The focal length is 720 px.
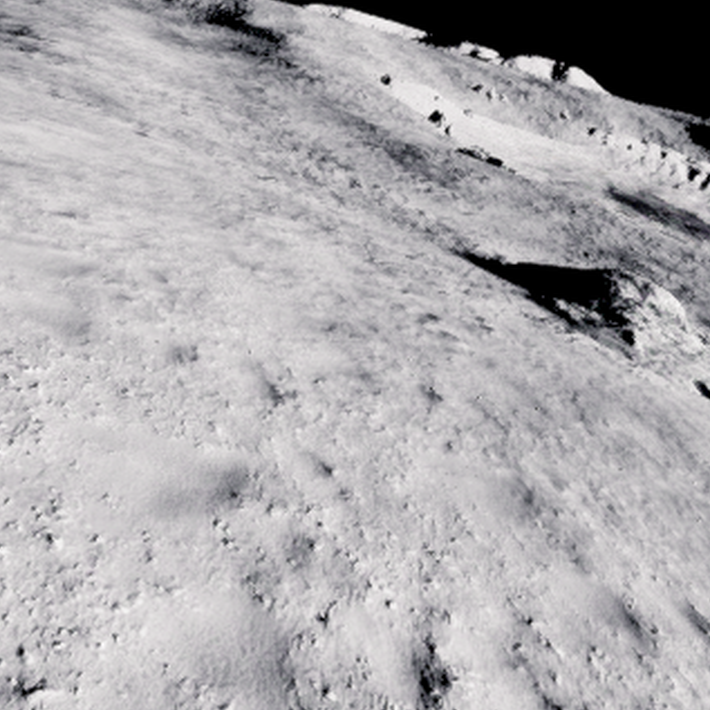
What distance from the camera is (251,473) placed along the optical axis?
6054 mm

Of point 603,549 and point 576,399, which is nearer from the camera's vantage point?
point 603,549

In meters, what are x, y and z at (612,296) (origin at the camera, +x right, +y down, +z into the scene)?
(9.90, -2.37, 30.30)

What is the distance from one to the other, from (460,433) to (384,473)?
2474mm

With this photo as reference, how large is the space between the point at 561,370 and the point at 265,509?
1232 centimetres

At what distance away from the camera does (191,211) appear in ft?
46.7

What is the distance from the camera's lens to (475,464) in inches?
348

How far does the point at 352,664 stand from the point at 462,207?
5183 cm

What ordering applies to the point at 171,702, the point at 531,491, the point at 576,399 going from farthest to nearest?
the point at 576,399 → the point at 531,491 → the point at 171,702

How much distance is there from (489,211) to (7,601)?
55629 millimetres

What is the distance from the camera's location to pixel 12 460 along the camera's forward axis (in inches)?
181

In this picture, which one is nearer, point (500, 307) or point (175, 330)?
point (175, 330)

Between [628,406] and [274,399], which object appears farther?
[628,406]

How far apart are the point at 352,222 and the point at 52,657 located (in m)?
23.9

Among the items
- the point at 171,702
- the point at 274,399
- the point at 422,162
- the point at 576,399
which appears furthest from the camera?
the point at 422,162

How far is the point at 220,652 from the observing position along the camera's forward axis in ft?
13.5

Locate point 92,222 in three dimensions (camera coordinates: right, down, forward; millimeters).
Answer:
(-3951, -1995, 10230)

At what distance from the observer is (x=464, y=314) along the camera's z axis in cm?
1792

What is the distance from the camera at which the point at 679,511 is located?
1106 centimetres

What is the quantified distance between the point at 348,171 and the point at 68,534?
48050 mm

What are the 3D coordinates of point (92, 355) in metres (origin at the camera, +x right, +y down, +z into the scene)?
(-2.51, -0.01, 6.51)

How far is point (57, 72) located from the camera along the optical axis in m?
31.9

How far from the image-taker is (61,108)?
19184mm
